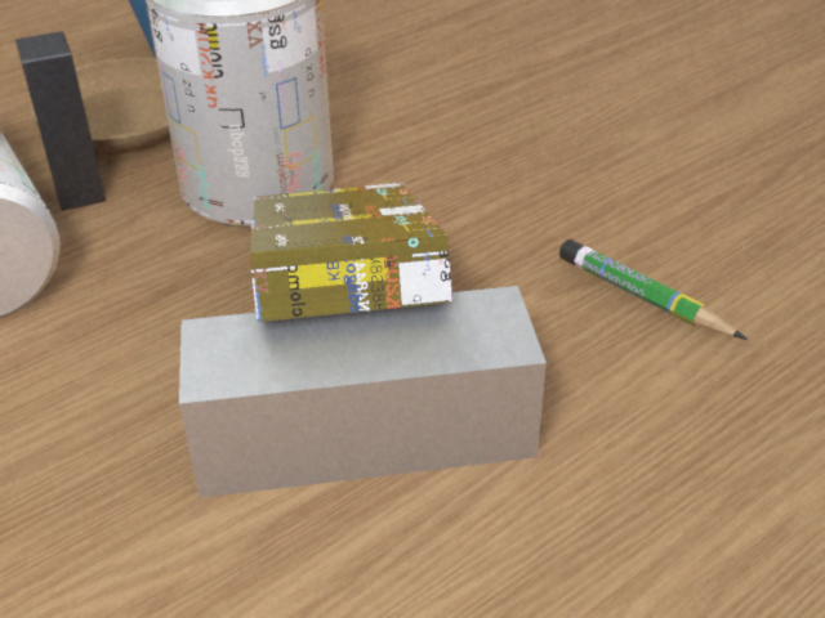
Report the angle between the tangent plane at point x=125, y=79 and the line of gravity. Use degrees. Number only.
42
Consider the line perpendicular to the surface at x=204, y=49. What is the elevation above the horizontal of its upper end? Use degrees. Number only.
0
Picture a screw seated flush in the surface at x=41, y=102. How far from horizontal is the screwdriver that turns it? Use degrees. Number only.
0
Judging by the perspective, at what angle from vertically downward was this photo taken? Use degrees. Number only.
50
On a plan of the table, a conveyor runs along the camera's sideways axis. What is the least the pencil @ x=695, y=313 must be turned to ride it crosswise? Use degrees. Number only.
46
